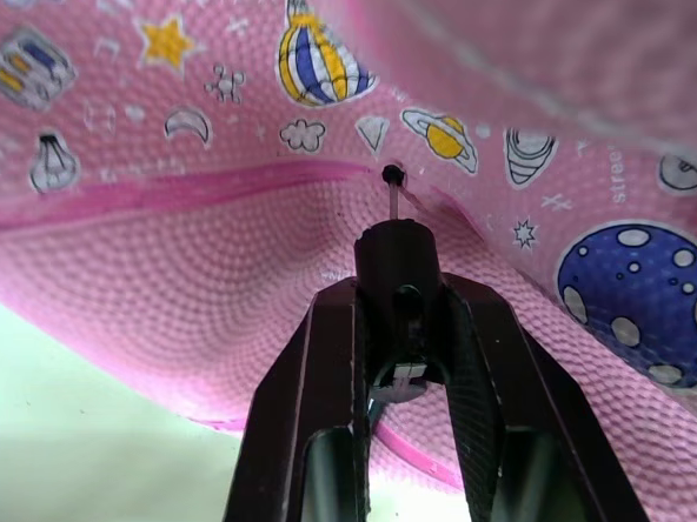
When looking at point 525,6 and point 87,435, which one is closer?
point 525,6

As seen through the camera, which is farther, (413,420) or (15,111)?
(413,420)

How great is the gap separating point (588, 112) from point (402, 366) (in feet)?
0.174

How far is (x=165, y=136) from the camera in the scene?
0.072 meters

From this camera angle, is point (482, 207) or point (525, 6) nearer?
point (525, 6)

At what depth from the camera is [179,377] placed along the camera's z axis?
0.301 ft

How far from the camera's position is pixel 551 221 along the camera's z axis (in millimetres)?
79

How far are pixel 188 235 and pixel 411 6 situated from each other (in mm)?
52

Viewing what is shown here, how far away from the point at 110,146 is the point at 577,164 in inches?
2.84

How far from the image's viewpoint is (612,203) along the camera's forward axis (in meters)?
0.071

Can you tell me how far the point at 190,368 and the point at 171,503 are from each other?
0.110 m

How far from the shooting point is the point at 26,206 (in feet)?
0.210

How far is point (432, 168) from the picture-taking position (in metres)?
0.101

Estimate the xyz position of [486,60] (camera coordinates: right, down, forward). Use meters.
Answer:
(0.023, -0.033, 0.075)

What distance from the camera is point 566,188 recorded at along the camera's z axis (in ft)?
0.246

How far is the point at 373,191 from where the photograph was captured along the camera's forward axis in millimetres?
106

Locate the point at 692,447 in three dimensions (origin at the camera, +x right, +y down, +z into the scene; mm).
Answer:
(61, 33, 80)

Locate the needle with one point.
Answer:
(395,199)
